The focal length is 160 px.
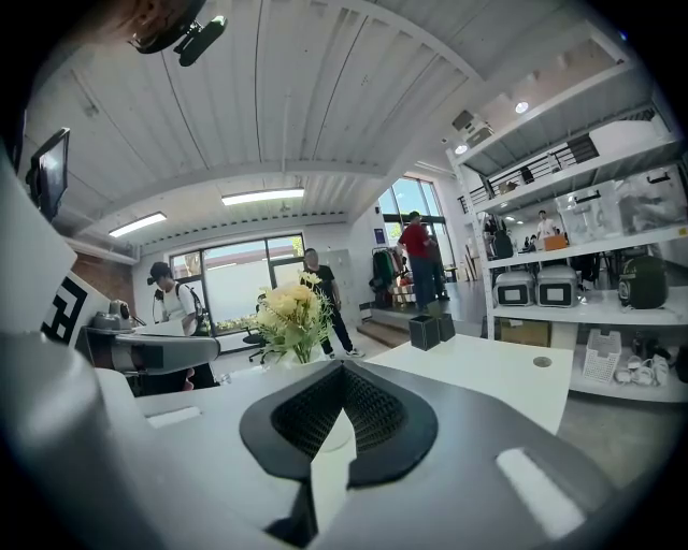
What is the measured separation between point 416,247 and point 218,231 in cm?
419.6

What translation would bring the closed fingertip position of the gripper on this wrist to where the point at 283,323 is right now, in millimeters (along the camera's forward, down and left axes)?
(175, 27, 102)

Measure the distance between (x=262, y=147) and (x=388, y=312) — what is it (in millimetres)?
3500

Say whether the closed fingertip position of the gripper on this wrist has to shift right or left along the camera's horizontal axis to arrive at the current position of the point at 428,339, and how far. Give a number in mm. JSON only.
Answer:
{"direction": "right", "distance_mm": 332}

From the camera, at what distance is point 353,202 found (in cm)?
360.9

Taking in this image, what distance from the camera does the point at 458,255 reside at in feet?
18.342

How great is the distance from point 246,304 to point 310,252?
2.551m

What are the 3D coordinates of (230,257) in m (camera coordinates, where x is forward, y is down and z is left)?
(3.485, -0.562, 2.742)

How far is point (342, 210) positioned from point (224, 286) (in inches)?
136.48

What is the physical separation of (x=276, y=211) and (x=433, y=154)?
6.326 meters

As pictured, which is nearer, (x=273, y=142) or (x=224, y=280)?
(x=273, y=142)

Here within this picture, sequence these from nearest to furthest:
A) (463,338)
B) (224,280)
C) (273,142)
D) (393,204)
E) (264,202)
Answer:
1. (463,338)
2. (273,142)
3. (264,202)
4. (224,280)
5. (393,204)

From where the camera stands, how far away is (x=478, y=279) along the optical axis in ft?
14.362

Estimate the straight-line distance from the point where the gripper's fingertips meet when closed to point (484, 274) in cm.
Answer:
136.6

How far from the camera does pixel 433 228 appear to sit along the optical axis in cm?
559.6

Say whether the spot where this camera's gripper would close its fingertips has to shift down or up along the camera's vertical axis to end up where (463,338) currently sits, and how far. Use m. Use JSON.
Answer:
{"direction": "down", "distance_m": 0.188}

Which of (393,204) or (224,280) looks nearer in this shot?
(224,280)

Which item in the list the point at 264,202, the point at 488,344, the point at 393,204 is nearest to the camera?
the point at 488,344

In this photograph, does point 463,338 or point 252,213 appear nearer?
point 463,338

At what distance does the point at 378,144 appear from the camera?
1871mm

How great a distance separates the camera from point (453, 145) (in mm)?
4352

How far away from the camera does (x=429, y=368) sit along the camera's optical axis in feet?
1.466

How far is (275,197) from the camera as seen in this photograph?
212.8 centimetres

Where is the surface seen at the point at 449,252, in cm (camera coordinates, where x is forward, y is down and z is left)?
(573.7, -108.4, -422.4)

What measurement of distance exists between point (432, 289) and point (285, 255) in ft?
11.157

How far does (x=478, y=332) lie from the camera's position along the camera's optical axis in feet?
4.999

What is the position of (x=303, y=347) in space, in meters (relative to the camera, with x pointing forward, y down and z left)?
(0.280, 0.123, 0.072)
